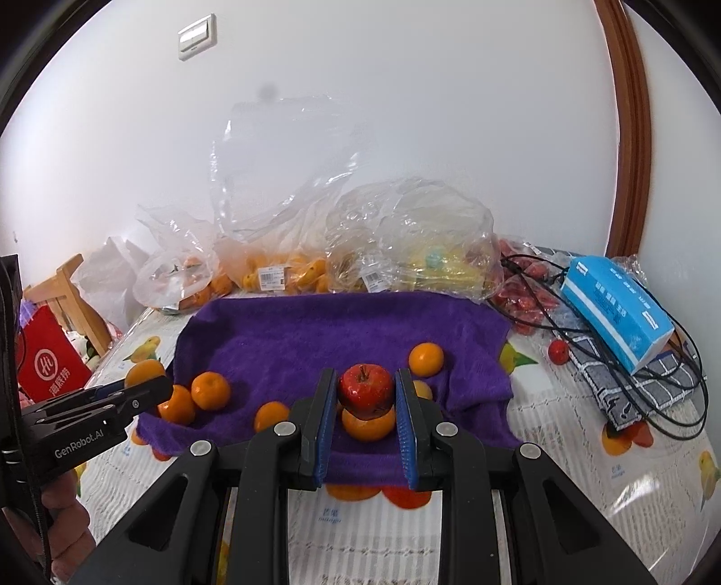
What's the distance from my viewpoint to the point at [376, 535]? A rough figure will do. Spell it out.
fifteen centimetres
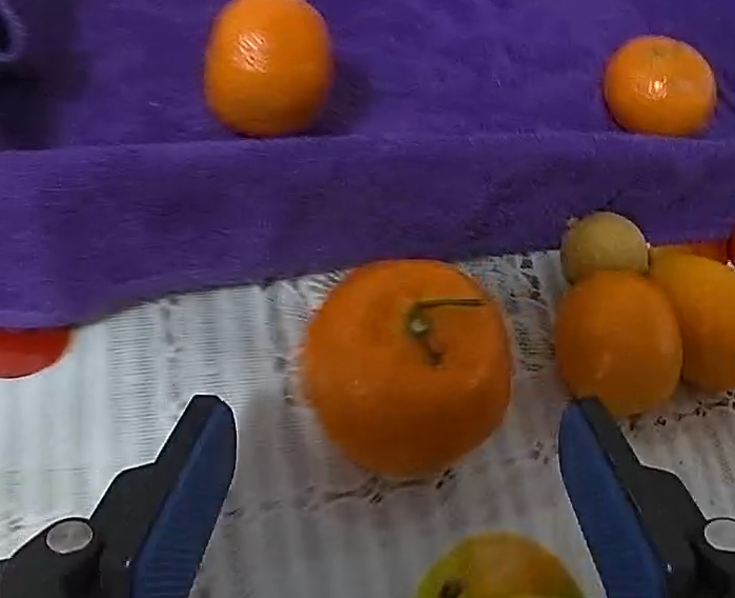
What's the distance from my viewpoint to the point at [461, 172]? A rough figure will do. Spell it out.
fifteen centimetres
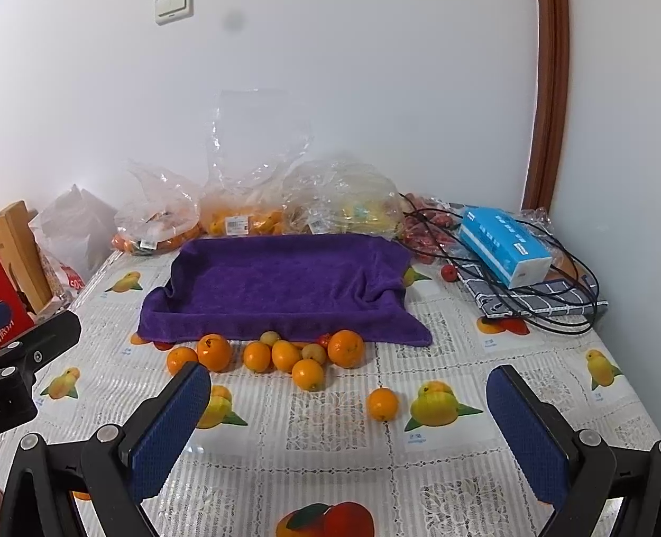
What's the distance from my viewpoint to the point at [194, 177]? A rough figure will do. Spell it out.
sixty-nine centimetres
